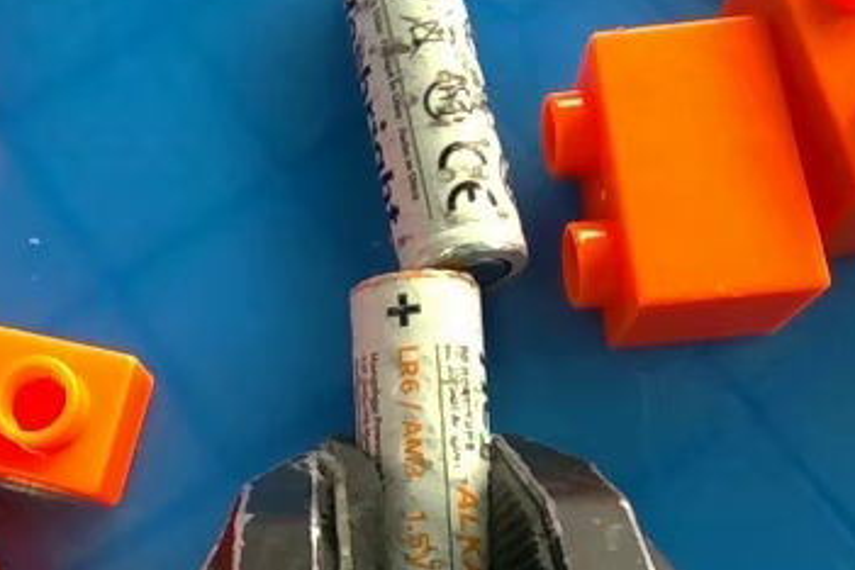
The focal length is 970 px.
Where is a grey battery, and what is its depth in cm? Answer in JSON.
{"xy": [425, 84], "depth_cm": 10.2}
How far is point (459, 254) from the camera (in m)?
0.099
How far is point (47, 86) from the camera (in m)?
0.122
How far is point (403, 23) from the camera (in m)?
0.105
